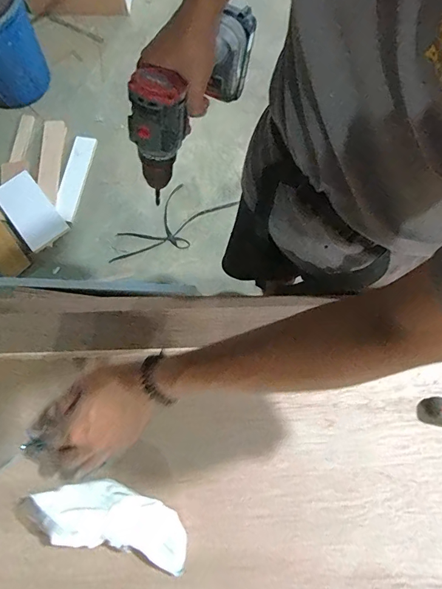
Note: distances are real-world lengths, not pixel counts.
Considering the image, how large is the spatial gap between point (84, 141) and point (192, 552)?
177.0cm

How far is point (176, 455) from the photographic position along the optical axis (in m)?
0.502

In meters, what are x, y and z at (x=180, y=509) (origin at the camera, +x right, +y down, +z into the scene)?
(-0.051, 0.271, 0.475)

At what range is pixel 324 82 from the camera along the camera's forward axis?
0.277 metres

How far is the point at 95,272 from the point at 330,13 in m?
1.409

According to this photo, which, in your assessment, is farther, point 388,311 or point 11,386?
point 11,386

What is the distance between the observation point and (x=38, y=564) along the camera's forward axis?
465 mm

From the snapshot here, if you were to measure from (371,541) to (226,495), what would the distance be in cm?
18.5

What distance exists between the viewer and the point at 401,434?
1.649ft

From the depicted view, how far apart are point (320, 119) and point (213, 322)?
0.256m

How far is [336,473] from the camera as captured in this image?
48.5cm

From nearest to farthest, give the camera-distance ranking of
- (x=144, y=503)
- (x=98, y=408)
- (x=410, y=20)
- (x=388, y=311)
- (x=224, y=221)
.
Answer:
(x=410, y=20), (x=388, y=311), (x=98, y=408), (x=144, y=503), (x=224, y=221)

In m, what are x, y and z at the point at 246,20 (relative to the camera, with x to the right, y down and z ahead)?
(0.032, -0.353, 0.486)

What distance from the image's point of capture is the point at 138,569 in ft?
1.507

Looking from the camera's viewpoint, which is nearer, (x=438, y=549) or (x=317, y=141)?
(x=317, y=141)

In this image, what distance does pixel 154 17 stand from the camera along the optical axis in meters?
2.095

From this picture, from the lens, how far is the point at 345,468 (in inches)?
19.18

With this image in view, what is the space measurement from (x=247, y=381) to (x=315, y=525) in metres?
0.268

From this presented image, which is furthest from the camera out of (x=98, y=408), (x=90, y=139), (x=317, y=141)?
(x=90, y=139)

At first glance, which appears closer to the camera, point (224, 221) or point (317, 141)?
point (317, 141)

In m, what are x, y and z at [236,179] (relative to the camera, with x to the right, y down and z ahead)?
(0.067, -0.498, 1.634)

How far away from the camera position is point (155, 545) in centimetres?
43.8

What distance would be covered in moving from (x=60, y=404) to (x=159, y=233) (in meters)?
1.244
